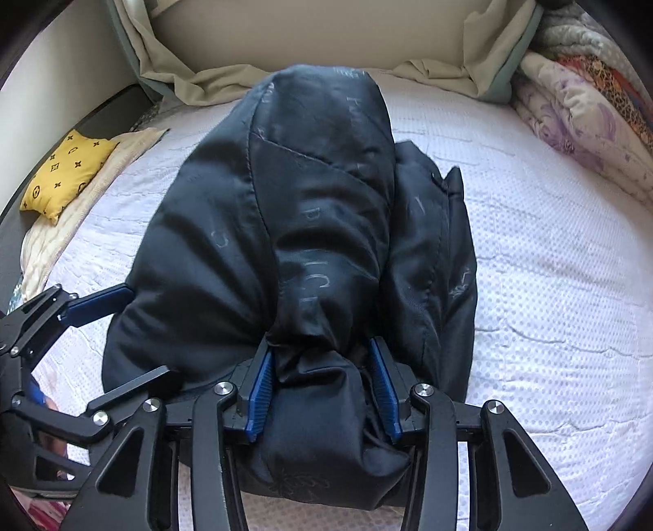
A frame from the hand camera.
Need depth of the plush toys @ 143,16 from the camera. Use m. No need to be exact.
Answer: Not in the image.
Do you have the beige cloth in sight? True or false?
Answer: True.
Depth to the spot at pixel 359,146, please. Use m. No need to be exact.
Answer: 0.13 meters.
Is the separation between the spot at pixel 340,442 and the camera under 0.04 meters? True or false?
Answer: False.
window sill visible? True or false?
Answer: False.
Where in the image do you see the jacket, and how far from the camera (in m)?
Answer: 318,229, 0.11 meters
